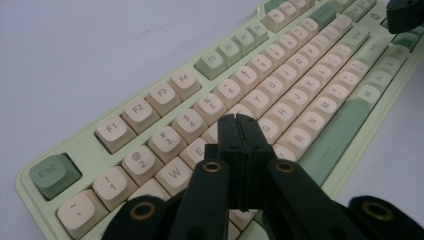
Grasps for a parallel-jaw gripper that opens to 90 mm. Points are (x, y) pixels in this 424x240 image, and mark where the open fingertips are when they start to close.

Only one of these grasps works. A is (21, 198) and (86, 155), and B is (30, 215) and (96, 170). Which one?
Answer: A

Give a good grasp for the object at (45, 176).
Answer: [[17, 202], [90, 153]]

